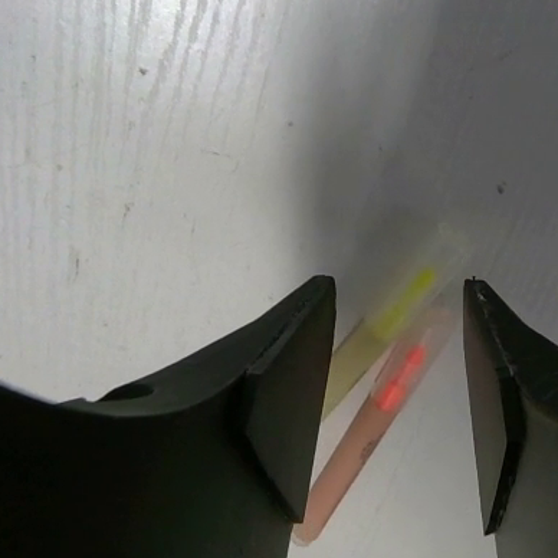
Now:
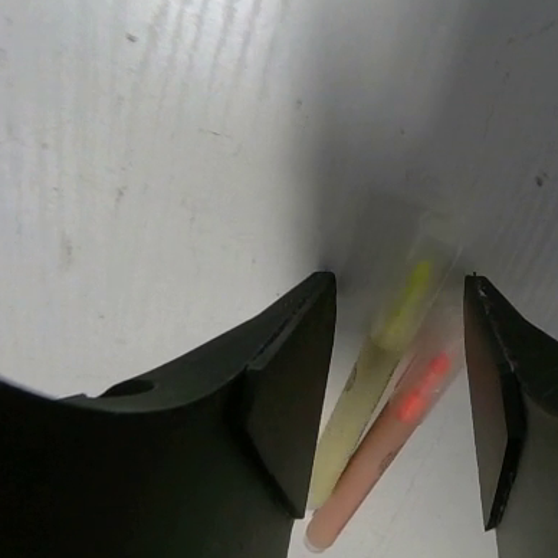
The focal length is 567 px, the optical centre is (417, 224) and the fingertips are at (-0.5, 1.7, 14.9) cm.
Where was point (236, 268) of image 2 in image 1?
[232, 275]
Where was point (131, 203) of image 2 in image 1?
[137, 217]
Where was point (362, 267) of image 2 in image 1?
[350, 270]
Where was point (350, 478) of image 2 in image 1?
[333, 468]
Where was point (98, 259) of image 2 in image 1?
[104, 270]
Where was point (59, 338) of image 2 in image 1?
[64, 347]
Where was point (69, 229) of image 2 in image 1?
[78, 243]
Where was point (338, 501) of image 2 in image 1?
[323, 492]
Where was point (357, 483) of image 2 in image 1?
[340, 474]
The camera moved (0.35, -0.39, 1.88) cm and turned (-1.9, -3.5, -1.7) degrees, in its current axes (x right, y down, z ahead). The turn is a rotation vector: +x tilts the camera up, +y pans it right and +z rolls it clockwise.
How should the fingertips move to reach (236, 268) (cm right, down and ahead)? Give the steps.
Same point in image 1: (232, 275)
Lens distortion: small
Without the rotation = (232, 275) rotated by (1.9, 3.5, 1.7) degrees = (269, 250)
Parallax in x = 269 − 236 = 33 px
Pixels from centre = 269 − 417 = -148 px
Depth = (focal length × move right − pixels from centre × move ahead) / parallax = (567 × 0.35 − (-148) × 1.88) / 33 = (198.45 − (-278.24)) / 33 = 476.69 / 33 = 14.4 cm
Right of the camera = (x − centre x) × depth / focal length = (236 − 417) × 14.4 / 567 = -4.6 cm
Down from the camera = (y − centre y) × depth / focal length = (268 − 224) × 14.4 / 567 = 1.1 cm
Offset = (right, down, depth) − fingertips = (-4.6, 1.1, 14.4) − (-0.5, 1.7, 14.9) = (-4.1, -0.6, -0.5) cm
Between the fingers? maybe
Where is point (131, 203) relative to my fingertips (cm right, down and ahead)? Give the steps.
Same point in image 1: (137, 217)
Lens distortion: small
Without the rotation = (137, 217) rotated by (1.9, 3.5, 1.7) degrees = (179, 191)
Parallax in x = 179 − 131 = 48 px
Pixels from centre = 179 − 417 = -238 px
Depth = (focal length × move right − pixels from centre × move ahead) / parallax = (567 × 0.35 − (-238) × 1.88) / 48 = (198.45 − (-447.44)) / 48 = 645.89 / 48 = 13.5 cm
Right of the camera = (x − centre x) × depth / focal length = (131 − 417) × 13.5 / 567 = -6.8 cm
Down from the camera = (y − centre y) × depth / focal length = (203 − 224) × 13.5 / 567 = -0.5 cm
Offset = (right, down, depth) − fingertips = (-6.8, -0.5, 13.5) − (-0.5, 1.7, 14.9) = (-6.3, -2.2, -1.4) cm
Between the fingers? no
